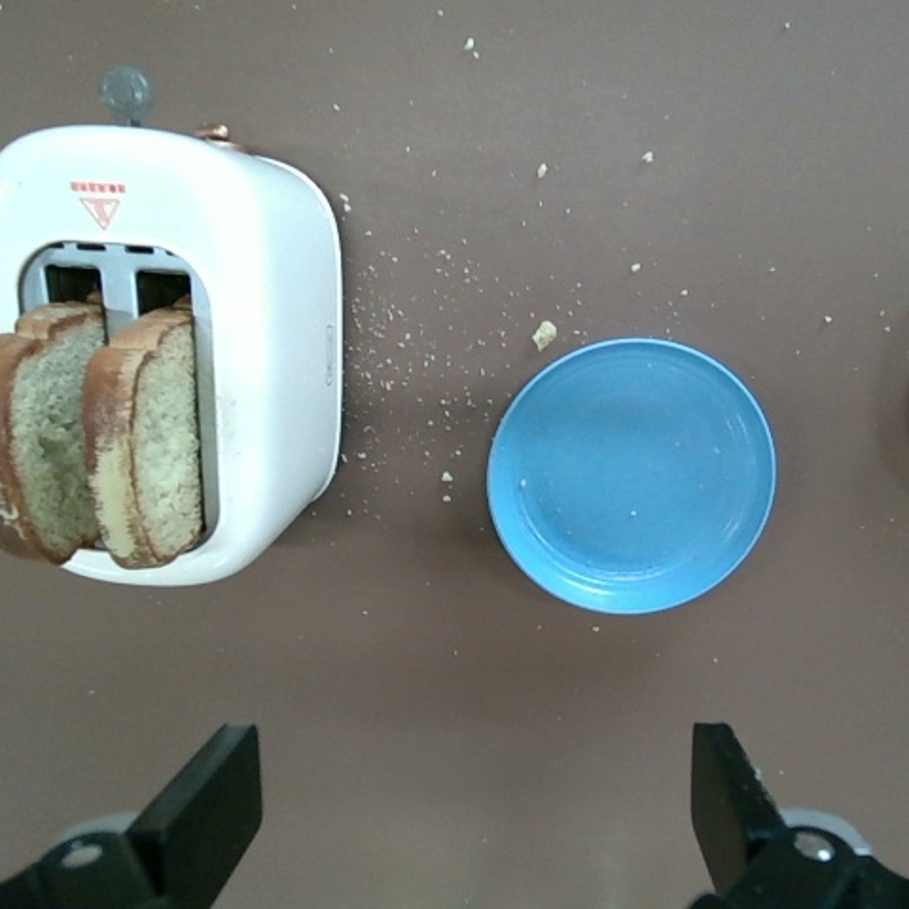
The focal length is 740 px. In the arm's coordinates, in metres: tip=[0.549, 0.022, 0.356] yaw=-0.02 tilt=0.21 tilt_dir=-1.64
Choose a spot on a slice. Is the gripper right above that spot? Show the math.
Slice: pixel (19, 430)
Where the gripper would land: (513, 406)
Offset right in the image: about -0.193 m
Offset up in the image: about 0.039 m (measured parallel to the ground, though from here the point appears below the landing spot)
Image right, in the arm's axes = (cos(yaw), sin(yaw)) = (cos(-0.02), sin(-0.02)) = (1.000, -0.020)
Image up, in the arm's axes = (-sin(yaw), cos(yaw)) = (0.020, 1.000)
Move = offset right * image right + offset up * image up = -0.193 * (1.000, -0.020) + 0.039 * (0.020, 1.000) = (-0.192, 0.043) m
New position = tip + move = (0.549, 0.022) + (-0.192, 0.043) = (0.357, 0.065) m
Distance to move = sqrt((-0.192)^2 + 0.043^2) = 0.197 m
Lined up (within 0.02 m)? 0.197 >= 0.02, so no
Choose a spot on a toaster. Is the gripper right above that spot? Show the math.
Toaster: pixel (142, 216)
Where the gripper would land: (513, 406)
Offset right in the image: about -0.159 m
Offset up in the image: about 0.121 m
Image right, in the arm's axes = (cos(yaw), sin(yaw)) = (cos(-0.02), sin(-0.02)) = (1.000, -0.020)
Image up, in the arm's axes = (-sin(yaw), cos(yaw)) = (0.020, 1.000)
Move = offset right * image right + offset up * image up = -0.159 * (1.000, -0.020) + 0.121 * (0.020, 1.000) = (-0.157, 0.124) m
New position = tip + move = (0.549, 0.022) + (-0.157, 0.124) = (0.392, 0.146) m
Distance to move = sqrt((-0.157)^2 + 0.124^2) = 0.200 m
Lined up (within 0.02 m)? 0.200 >= 0.02, so no
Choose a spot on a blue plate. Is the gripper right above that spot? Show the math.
Blue plate: pixel (629, 483)
Where the gripper would land: (513, 406)
Offset right in the image: about 0.080 m
Offset up in the image: about -0.062 m
Image right, in the arm's axes = (cos(yaw), sin(yaw)) = (cos(-0.02), sin(-0.02)) = (1.000, -0.020)
Image up, in the arm's axes = (-sin(yaw), cos(yaw)) = (0.020, 1.000)
Move = offset right * image right + offset up * image up = 0.080 * (1.000, -0.020) + (-0.062) * (0.020, 1.000) = (0.079, -0.064) m
New position = tip + move = (0.549, 0.022) + (0.079, -0.064) = (0.628, -0.042) m
Distance to move = sqrt(0.079^2 + (-0.064)^2) = 0.102 m
Lined up (within 0.02 m)? 0.102 >= 0.02, so no
